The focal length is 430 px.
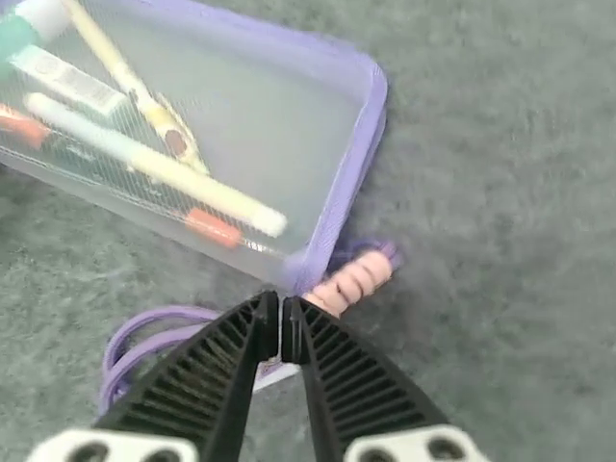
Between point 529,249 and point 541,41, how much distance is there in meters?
0.152

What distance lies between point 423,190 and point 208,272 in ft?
0.382

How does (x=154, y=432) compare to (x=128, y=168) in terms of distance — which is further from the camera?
(x=128, y=168)

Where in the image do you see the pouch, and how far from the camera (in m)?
(280, 126), 0.233 m

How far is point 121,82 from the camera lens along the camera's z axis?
233 millimetres

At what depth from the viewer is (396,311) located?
0.200 meters

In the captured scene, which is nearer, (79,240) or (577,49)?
(79,240)

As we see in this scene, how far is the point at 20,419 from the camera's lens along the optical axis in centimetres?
16.7

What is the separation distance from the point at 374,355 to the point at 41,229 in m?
0.169

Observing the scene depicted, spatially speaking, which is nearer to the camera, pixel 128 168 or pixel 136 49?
pixel 128 168

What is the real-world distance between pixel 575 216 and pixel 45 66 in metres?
0.283

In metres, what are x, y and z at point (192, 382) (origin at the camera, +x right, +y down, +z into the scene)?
(-0.027, 0.032, 0.093)

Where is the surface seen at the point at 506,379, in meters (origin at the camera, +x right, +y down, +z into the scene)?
(0.084, 0.066, 0.193)

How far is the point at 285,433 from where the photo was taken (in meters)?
0.176

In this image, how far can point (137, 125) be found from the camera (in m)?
0.224

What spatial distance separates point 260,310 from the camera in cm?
12.3

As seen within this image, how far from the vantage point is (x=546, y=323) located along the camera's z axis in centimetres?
20.5

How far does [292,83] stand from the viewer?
0.246 metres
